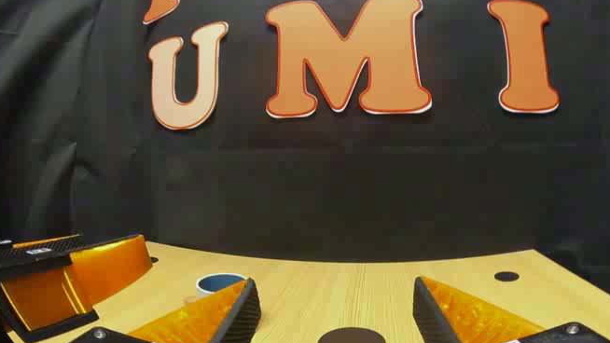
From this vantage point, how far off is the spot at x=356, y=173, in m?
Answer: 0.59 m
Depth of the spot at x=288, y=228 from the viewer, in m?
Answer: 0.65 m
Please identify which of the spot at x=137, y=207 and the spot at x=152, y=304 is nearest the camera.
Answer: the spot at x=152, y=304
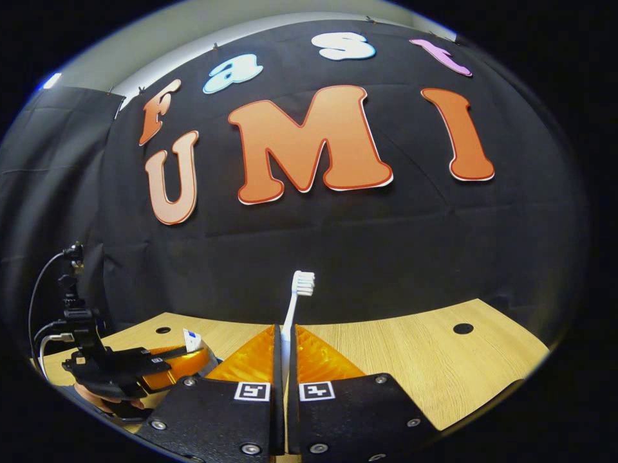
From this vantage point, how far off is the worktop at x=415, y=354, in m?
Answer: 0.30 m
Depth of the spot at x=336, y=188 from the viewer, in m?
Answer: 0.43 m
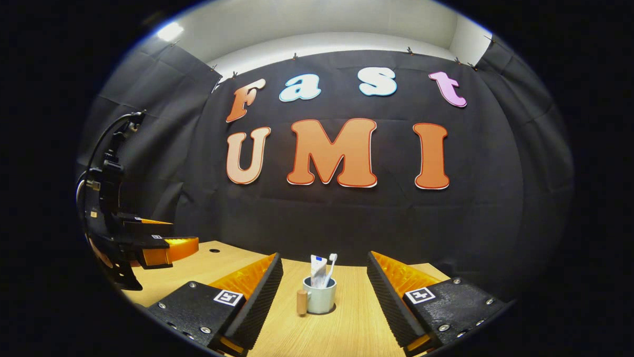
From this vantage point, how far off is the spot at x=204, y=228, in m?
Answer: 0.81 m
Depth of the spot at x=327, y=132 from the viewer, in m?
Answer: 0.66 m
